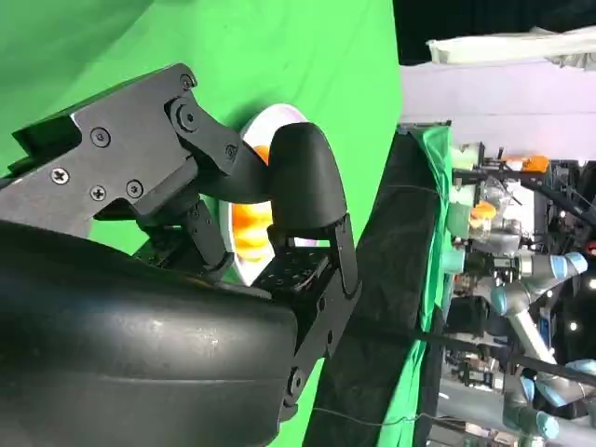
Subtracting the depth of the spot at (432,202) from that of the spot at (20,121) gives -93.7 cm.
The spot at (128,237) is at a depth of 25.6 cm.
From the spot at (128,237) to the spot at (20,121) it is 9.6 cm.
